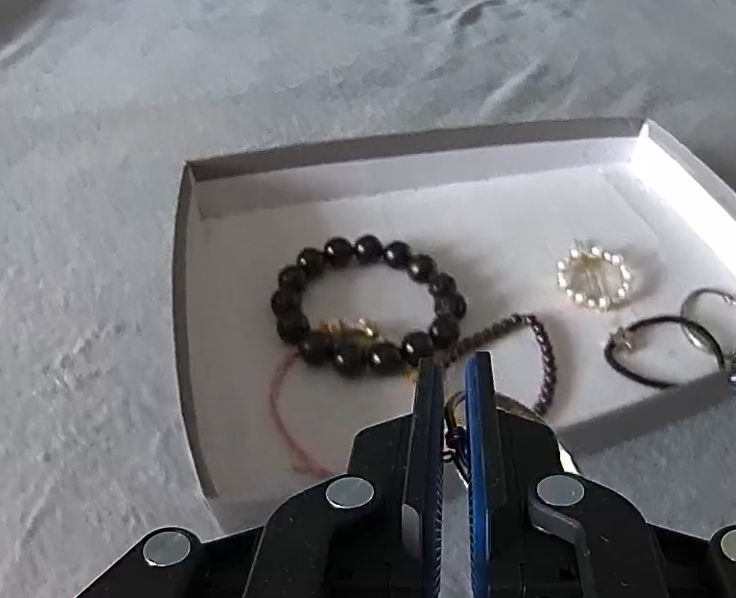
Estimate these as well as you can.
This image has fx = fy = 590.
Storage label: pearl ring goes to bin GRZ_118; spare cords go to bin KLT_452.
Prompt: does the surface at (113, 171) sit closer to the lens than the surface at (208, 453) does
True or false?
Response: False

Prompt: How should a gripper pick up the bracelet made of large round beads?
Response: Gently, without tugging the beads.

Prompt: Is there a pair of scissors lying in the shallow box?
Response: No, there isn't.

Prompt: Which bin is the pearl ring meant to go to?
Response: The pearl ring goes to bin GRZ_118.

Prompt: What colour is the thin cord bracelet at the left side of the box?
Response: Pink

